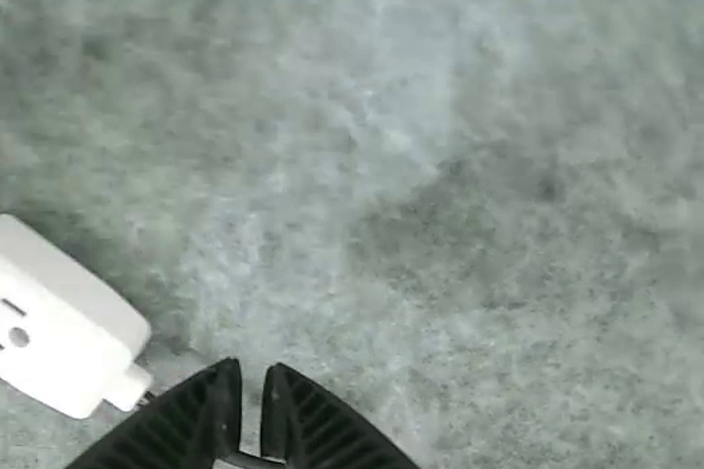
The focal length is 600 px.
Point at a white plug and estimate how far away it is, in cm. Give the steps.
Pixel: (7, 297)
Edges: (6, 380), (82, 266)
Size in the image = √((82 - 6)² + (380 - 266)²) = 137 px
Physical size ≈ 3.3 cm
Depth = focal length · physical size / size in the image = 600 · 3.3 / 137 = 14.5 cm
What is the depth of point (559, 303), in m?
0.164
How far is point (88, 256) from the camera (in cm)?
16.0
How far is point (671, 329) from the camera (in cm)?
16.8
